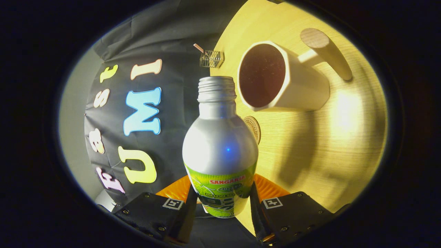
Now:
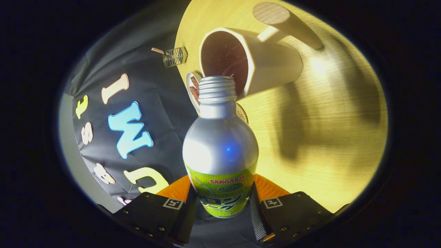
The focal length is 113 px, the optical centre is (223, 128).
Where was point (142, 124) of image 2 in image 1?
[157, 110]
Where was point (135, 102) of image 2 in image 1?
[159, 88]
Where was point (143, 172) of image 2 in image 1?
[137, 154]
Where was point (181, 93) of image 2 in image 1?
hidden
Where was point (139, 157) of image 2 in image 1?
[140, 140]
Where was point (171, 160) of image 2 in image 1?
[169, 154]
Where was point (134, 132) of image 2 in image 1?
[146, 115]
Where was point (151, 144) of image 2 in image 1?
[157, 131]
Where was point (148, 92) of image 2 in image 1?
[175, 84]
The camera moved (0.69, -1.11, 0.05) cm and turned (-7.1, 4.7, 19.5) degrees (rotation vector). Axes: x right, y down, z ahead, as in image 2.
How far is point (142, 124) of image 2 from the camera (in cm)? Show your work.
Match in image 1: (157, 110)
Lens distortion: too large to triangulate
Depth by eye ≈ 55.6 cm
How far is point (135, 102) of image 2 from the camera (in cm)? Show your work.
Match in image 1: (159, 88)
Lens distortion: too large to triangulate
Depth by eye ≈ 54.4 cm
